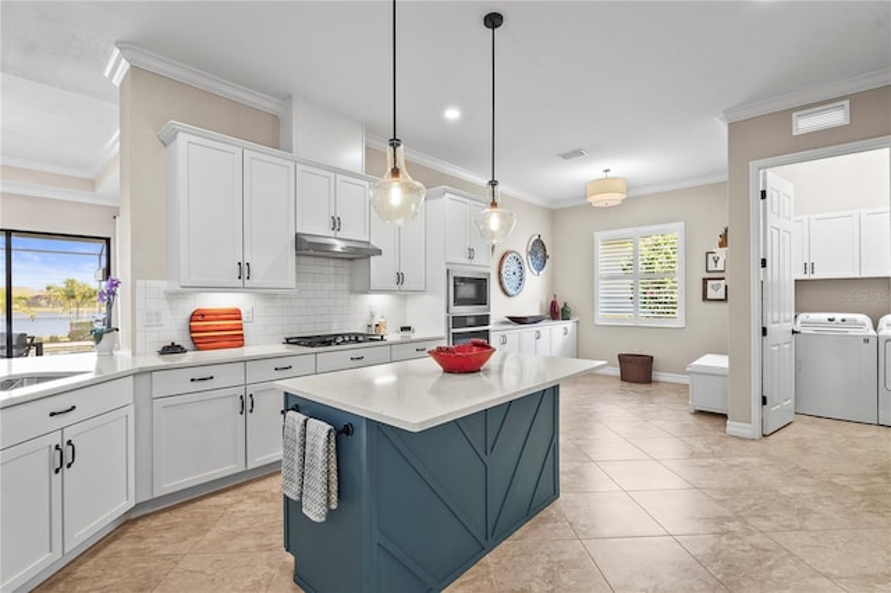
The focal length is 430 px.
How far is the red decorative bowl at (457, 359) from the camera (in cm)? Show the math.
Endpoints: (433, 359), (495, 348)
Actual size ≈ 33.5 cm
Size in the image = √((495 - 433)² + (359 - 348)²) = 63 px
Distance = focal length × actual size / size in the image = 430 × 33.5 / 63 = 228.7 cm
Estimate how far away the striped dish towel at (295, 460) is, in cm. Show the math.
Endpoints: (296, 411), (290, 499)
Actual size ≈ 36.8 cm
Size in the image = √((296 - 290)² + (499 - 411)²) = 88 px
Distance = focal length × actual size / size in the image = 430 × 36.8 / 88 = 179.8 cm
